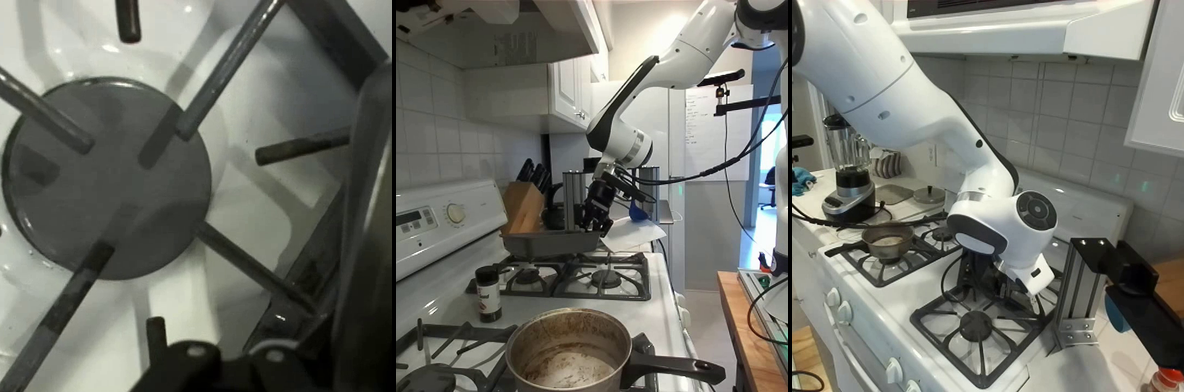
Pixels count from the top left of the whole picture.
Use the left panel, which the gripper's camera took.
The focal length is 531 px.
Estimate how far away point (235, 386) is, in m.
0.112
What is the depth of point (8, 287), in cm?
22.5
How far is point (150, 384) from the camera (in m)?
0.113
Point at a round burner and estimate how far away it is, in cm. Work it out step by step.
Location: (108, 180)
Endpoints: (5, 146), (208, 207)
Size in pixels = √((208 - 5)² + (207 - 146)²) = 212 px
Actual size ≈ 8.3 cm
Depth = focal length × actual size / size in pixels = 531 × 8.3 / 212 = 20.8 cm
